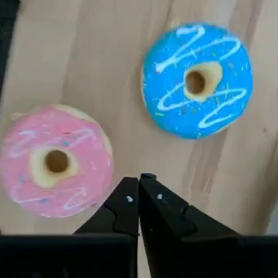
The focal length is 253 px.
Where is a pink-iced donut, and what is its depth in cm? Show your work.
Pixel: (56, 161)
Opposite edges: (56, 104), (56, 217)
Size in the image = 217 − 104 = 113 px
Actual size ≈ 7.9 cm
Depth = focal length × actual size ÷ size in the image = 253 × 7.9 ÷ 113 = 17.7 cm
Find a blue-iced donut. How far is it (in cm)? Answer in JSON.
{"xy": [197, 80], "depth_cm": 18.4}
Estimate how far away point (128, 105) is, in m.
0.195
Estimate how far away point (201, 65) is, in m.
0.176
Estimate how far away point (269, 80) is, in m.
0.202
